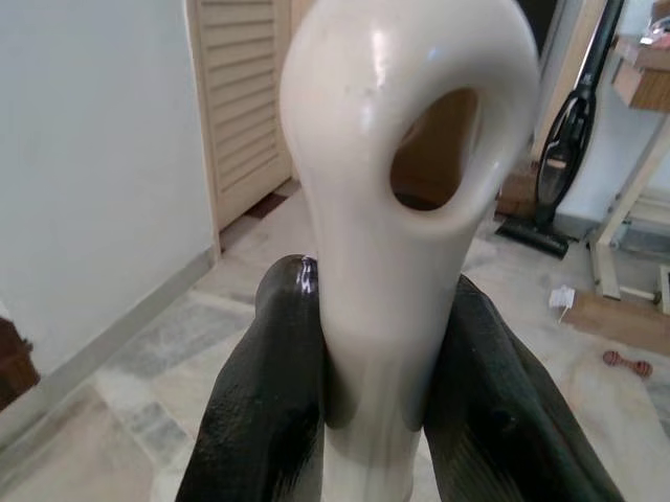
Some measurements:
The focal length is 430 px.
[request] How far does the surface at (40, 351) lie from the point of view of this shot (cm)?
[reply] Around 84.2 cm.
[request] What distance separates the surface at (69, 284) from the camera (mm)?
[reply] Close to 863 mm.
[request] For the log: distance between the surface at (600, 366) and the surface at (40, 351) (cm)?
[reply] Just about 128.4 cm.
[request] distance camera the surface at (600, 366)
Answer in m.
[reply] Approximately 1.081 m.
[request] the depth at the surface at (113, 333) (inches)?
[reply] About 39.3 in from the camera.
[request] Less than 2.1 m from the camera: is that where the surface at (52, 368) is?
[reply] yes
